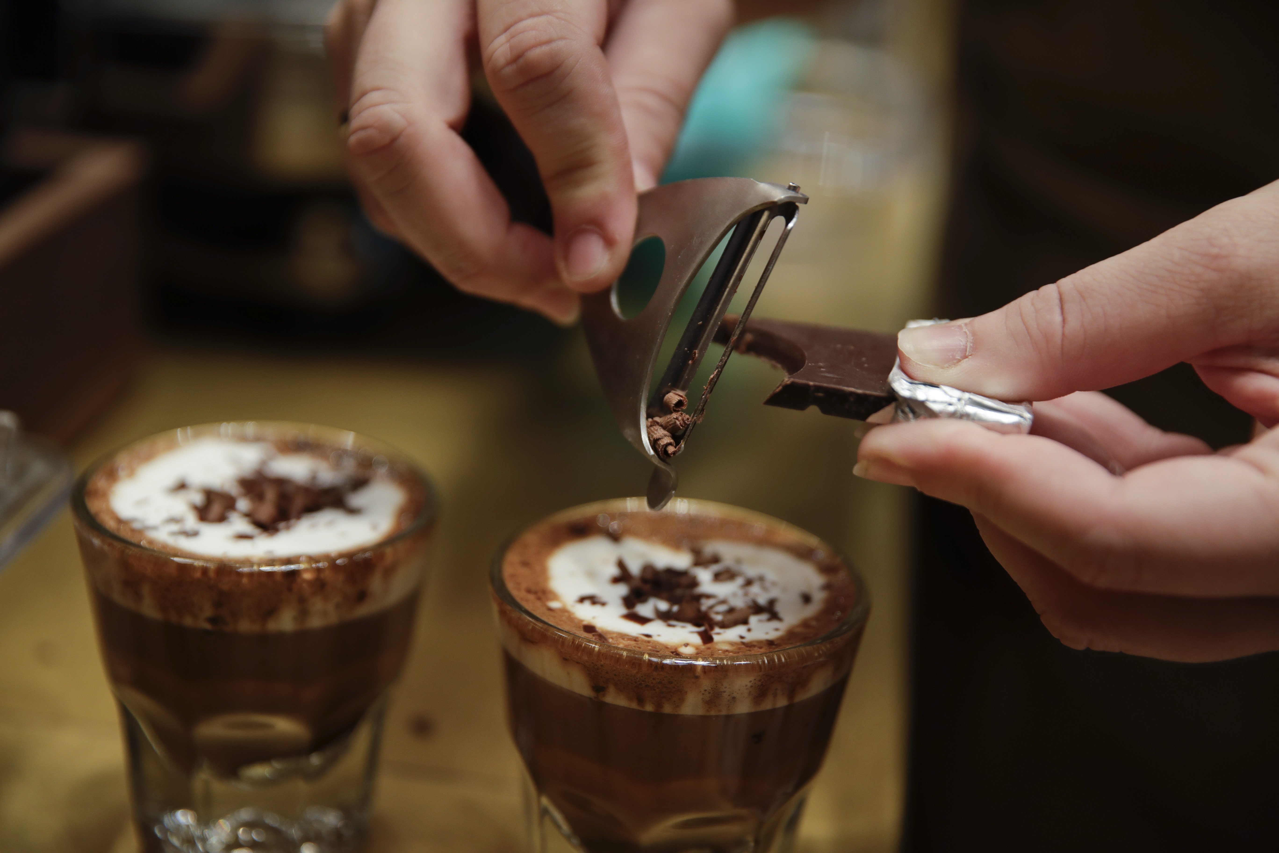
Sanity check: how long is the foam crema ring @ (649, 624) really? about 7.6cm
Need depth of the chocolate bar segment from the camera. about 28.4cm
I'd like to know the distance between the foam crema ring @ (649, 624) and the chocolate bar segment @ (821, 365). about 6.3cm
